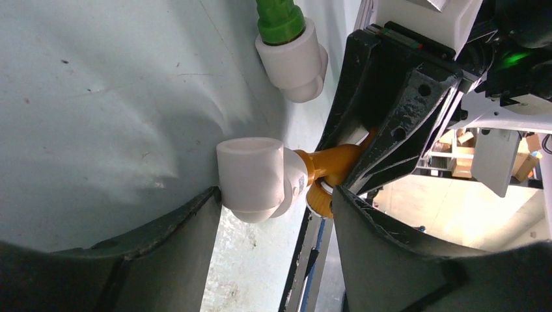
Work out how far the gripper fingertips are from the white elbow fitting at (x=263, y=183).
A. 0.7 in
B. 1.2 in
A
